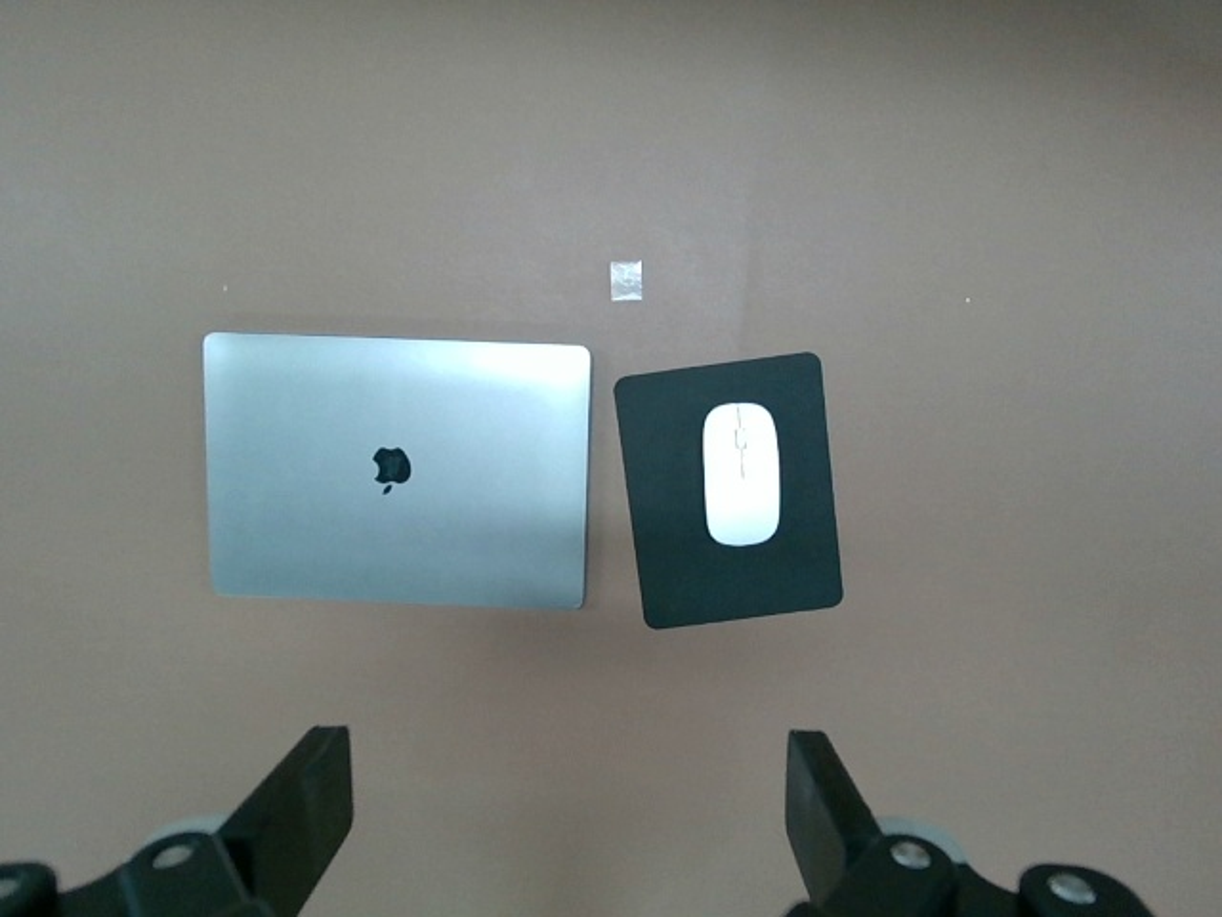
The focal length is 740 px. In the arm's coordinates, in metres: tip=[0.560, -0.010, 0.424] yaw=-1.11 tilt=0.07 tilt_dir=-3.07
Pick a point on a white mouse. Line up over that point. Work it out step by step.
White mouse: at (739, 430)
Spot straight below the gripper: (618, 463)
Gap right in the picture: about 0.096 m
Gap up in the picture: about 0.025 m
Picture right, in the arm's axes = (cos(yaw), sin(yaw)) = (cos(-1.11), sin(-1.11)) = (0.445, -0.896)
Picture up, in the arm's axes = (-sin(yaw), cos(yaw)) = (0.896, 0.445)
Move = gap right * picture right + gap up * picture up = 0.096 * (0.445, -0.896) + 0.025 * (0.896, 0.445) = (0.065, -0.075) m
Target = tip + move = (0.560, -0.010) + (0.065, -0.075) = (0.625, -0.085) m
Distance to move = sqrt(0.065^2 + (-0.075)^2) = 0.099 m
Already lined up (within 0.02 m)? 0.099 >= 0.02, so no
